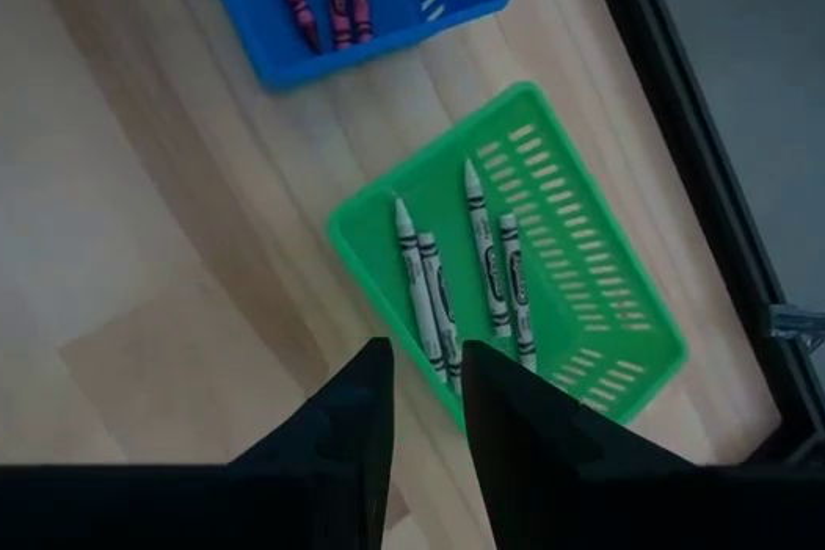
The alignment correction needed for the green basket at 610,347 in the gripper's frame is 10.8 cm to the right and 7.5 cm down.
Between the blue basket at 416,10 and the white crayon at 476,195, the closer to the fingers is the white crayon.
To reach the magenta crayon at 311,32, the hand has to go left.
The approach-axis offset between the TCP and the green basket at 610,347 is 14.0 cm.
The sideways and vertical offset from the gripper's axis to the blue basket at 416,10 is 0.6 cm to the right and 8.9 cm up.
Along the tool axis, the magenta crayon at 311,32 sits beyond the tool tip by 16.1 cm.
